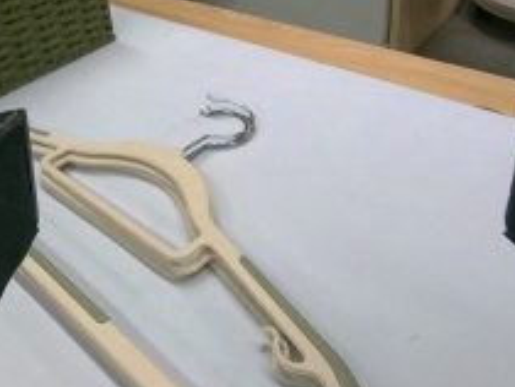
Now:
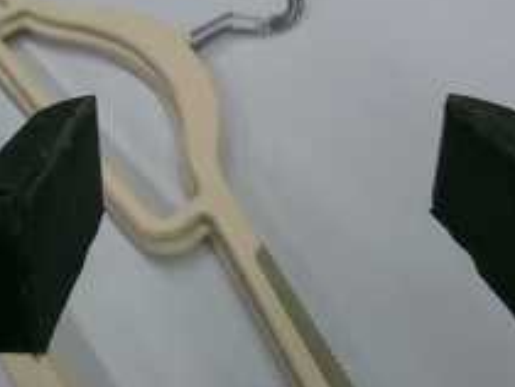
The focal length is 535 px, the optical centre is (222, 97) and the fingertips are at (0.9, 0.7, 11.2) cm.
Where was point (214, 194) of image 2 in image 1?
[210, 233]
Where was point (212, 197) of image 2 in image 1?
[208, 235]
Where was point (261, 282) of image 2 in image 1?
[245, 275]
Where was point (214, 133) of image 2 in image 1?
[205, 201]
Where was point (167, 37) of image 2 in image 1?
[167, 154]
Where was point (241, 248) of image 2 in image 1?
[230, 259]
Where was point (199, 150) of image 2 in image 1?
[197, 211]
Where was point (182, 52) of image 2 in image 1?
[178, 161]
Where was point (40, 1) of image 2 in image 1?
[79, 142]
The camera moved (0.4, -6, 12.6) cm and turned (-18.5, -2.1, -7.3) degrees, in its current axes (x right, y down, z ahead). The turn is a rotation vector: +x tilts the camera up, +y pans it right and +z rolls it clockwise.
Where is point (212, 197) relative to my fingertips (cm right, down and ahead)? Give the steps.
Match in image 1: (208, 235)
Lens distortion: small
With the camera's turn undone = (208, 235) rotated by (18.5, 2.1, 7.3) degrees = (222, 58)
Parallax in y = 58 - 197 = -139 px
Pixels from centre = 58 - 97 = -39 px
Depth = (focal length * move down - pixels from centre * move ahead) / parallax = (535 * (-6) - (-39) * 12.6) / (-139) = (-3210 - (-491.4)) / (-139) = -2718.6 / (-139) = 19.6 cm
Right of the camera = (x - centre x) * depth / focal length = (212 - 222) * 19.6 / 535 = -0.4 cm
Down from the camera = (y - centre y) * depth / focal length = (197 - 97) * 19.6 / 535 = 3.7 cm
Offset = (right, down, depth) - fingertips = (-0.4, 3.7, 19.6) - (0.9, 0.7, 11.2) = (-1.3, 3.0, 8.4) cm
Would closing now pinch that exact spot? no
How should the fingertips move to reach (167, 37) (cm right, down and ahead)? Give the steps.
Match in image 1: (167, 154)
Lens distortion: small
With the camera's turn undone = (167, 154) rotated by (18.5, 2.1, 7.3) degrees = (190, -27)
Parallax in y = -27 - 37 = -64 px
Pixels from centre = -27 - 97 = -124 px
Depth = (focal length * move down - pixels from centre * move ahead) / parallax = (535 * (-6) - (-124) * 12.6) / (-64) = (-3210 - (-1562.4)) / (-64) = -1647.6 / (-64) = 25.7 cm
Right of the camera = (x - centre x) * depth / focal length = (167 - 222) * 25.7 / 535 = -2.6 cm
Down from the camera = (y - centre y) * depth / focal length = (37 - 97) * 25.7 / 535 = -2.9 cm
Offset = (right, down, depth) - fingertips = (-2.6, -2.9, 25.7) - (0.9, 0.7, 11.2) = (-3.5, -3.6, 14.5) cm
Would closing now pinch that exact spot? no
